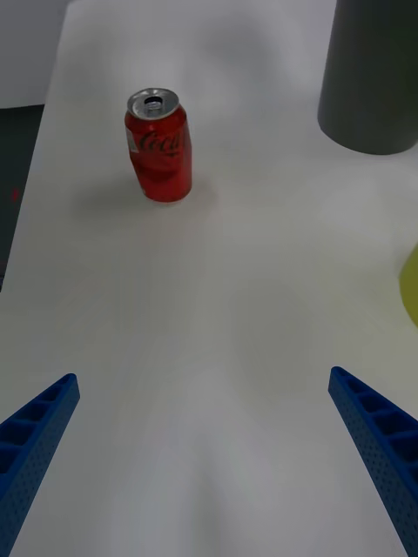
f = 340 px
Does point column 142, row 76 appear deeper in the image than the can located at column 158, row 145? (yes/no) yes
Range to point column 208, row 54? Approximately 0.655 m.
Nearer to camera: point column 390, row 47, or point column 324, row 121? Pretty sure it's point column 390, row 47.
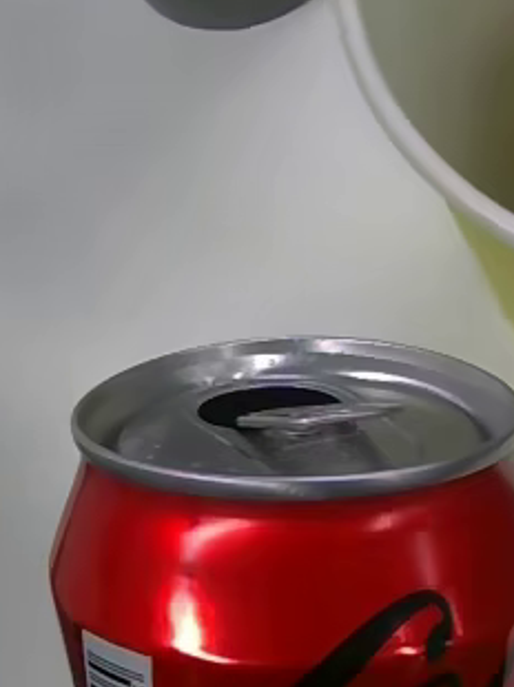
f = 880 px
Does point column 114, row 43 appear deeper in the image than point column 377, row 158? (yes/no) yes
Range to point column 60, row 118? Approximately 0.567 m.
